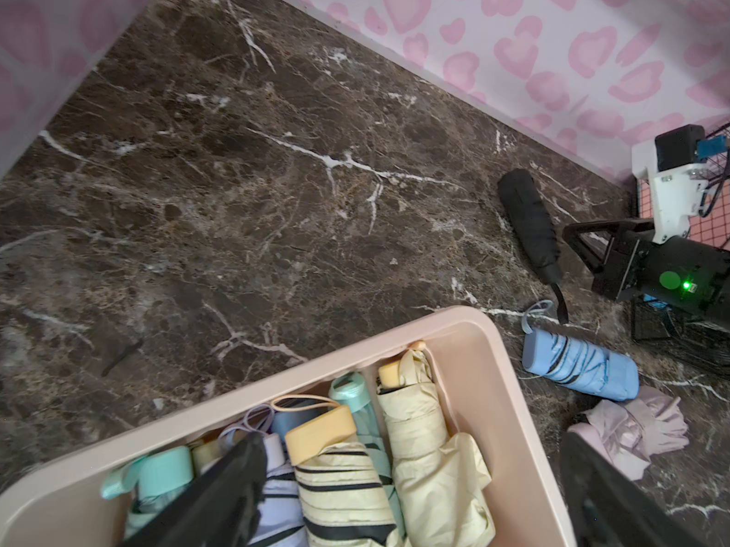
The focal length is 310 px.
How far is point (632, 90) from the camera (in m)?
0.46
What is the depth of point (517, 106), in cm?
51.4
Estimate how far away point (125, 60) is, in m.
0.34
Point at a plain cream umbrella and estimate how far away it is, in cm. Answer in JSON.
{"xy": [438, 470], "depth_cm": 27.3}
